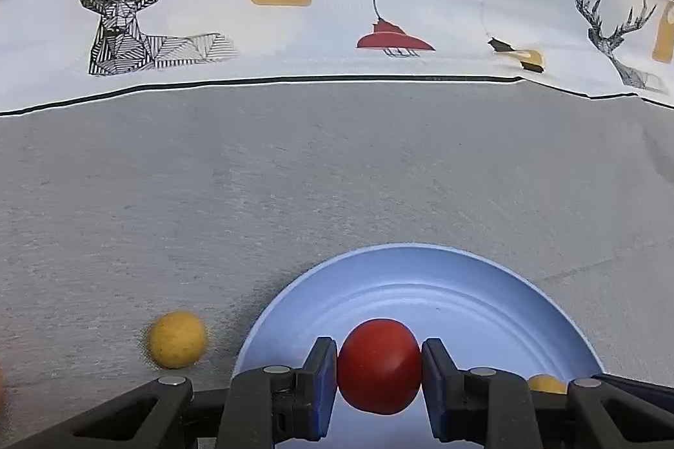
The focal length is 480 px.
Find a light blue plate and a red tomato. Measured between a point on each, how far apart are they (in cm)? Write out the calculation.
Light blue plate: at (489, 315), depth ≈ 27.2 cm
Red tomato: at (378, 359), depth ≈ 14.2 cm
Offset across the image ≈ 6.4 cm
Depth offset = 27.2 - 14.2 = 13.0 cm
Total distance = √(offset across the image² + depth offset²) = √(6.4² + 13.0²) = 14.5 cm
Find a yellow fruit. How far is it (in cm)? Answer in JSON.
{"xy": [177, 339], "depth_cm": 20.3}
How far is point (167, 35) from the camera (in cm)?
36.4
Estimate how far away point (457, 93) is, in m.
0.417
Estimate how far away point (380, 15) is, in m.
0.467
